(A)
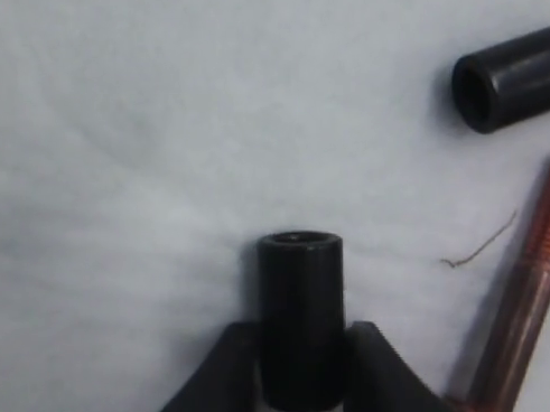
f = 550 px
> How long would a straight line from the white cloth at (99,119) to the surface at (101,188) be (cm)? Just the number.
1.5
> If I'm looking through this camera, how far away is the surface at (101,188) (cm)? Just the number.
12.2
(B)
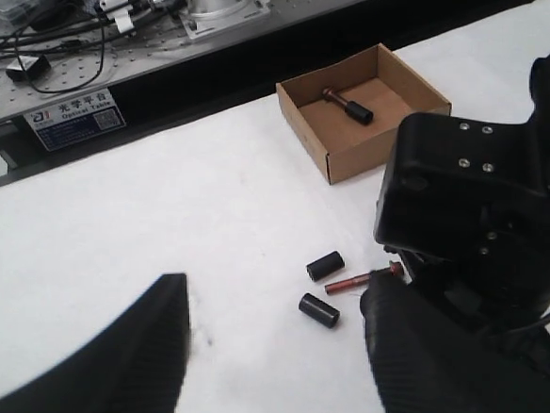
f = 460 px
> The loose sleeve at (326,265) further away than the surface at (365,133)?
Nope.
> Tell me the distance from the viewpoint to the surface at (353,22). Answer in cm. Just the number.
66.9
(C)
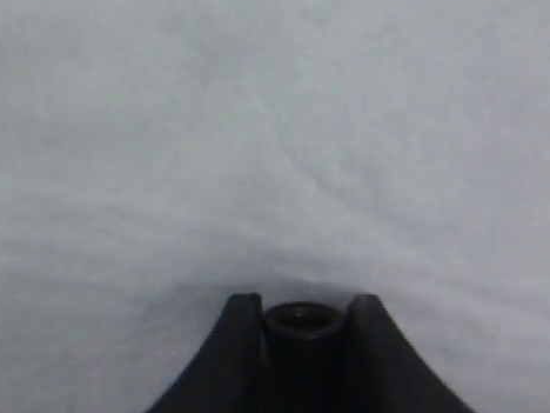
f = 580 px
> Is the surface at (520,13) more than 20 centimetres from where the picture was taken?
Nope.
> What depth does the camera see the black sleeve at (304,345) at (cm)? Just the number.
10.9
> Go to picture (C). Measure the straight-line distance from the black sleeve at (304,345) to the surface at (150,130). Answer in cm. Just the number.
5.6
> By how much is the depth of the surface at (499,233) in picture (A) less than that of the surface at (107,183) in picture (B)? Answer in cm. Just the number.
43.6
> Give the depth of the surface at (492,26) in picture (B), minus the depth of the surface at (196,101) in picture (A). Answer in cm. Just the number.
52.7
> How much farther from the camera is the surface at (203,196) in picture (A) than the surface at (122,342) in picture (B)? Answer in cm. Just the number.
4.2
